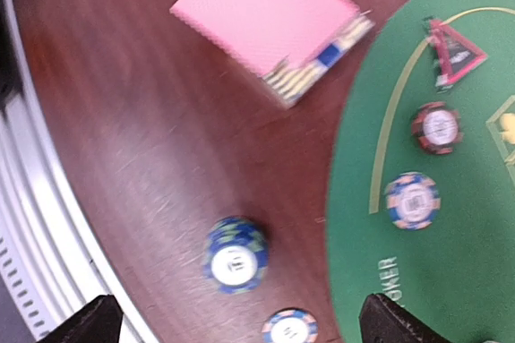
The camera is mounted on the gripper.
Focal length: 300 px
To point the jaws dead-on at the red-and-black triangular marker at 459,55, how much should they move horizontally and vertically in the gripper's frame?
right: 0.188 metres, up: 0.085 metres
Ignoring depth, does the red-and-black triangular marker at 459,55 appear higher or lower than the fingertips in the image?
higher
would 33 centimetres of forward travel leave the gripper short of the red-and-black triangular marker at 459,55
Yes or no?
no
